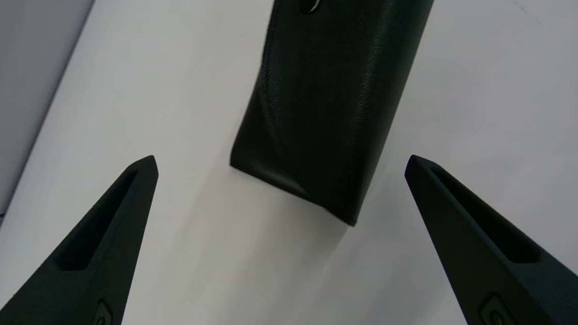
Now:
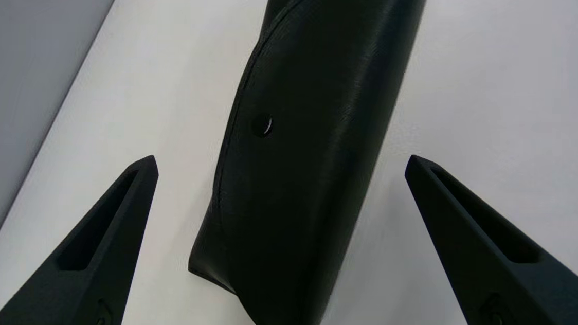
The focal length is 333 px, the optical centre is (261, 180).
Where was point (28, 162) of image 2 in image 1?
[56, 77]
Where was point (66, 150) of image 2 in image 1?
[93, 64]
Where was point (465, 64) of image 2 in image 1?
out of view
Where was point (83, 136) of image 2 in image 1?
[111, 48]
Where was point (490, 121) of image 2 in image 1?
[527, 5]
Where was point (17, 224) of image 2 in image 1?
[49, 141]
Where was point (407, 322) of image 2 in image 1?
hidden
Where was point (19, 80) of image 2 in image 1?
out of view
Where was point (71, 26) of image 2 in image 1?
out of view
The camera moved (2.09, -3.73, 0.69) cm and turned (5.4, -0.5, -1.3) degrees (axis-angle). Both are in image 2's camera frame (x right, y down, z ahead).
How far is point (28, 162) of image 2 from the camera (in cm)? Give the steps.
In image 1: (56, 77)
Lens distortion: small
With the camera's turn undone = (56, 77) rotated by (-5.4, 0.5, 1.3) degrees = (67, 107)
Disparity in y = 107 − 162 = -55 px
Pixels from centre = 107 − 180 = -73 px
Depth = (focal length × move down − pixels from centre × move ahead) ÷ disparity = (333 × (-3.73) − (-73) × 0.69) ÷ (-55) = (-1242.09 − (-50.37)) ÷ (-55) = -1191.72 ÷ (-55) = 21.7 cm
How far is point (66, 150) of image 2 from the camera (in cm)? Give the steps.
In image 1: (93, 64)
Lens distortion: small
With the camera's turn undone = (93, 64) rotated by (-5.4, 0.5, 1.3) degrees = (104, 95)
Disparity in y = 95 − 150 = -55 px
Pixels from centre = 95 − 180 = -85 px
Depth = (focal length × move down − pixels from centre × move ahead) ÷ disparity = (333 × (-3.73) − (-85) × 0.69) ÷ (-55) = (-1242.09 − (-58.65)) ÷ (-55) = -1183.44 ÷ (-55) = 21.5 cm
